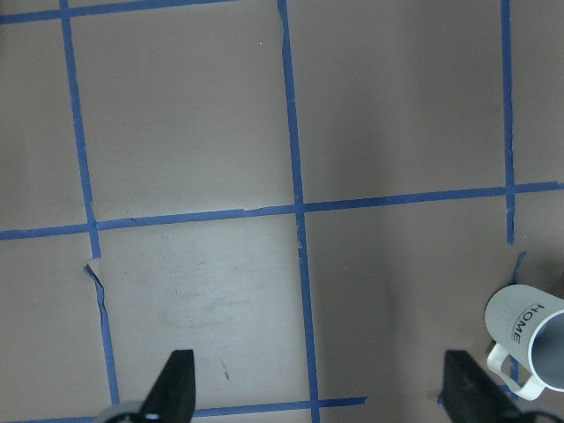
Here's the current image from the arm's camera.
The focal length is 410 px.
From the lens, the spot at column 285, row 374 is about 0.49 m away.
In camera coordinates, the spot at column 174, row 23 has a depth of 0.45 m.
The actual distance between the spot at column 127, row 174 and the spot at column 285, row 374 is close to 0.30 m.
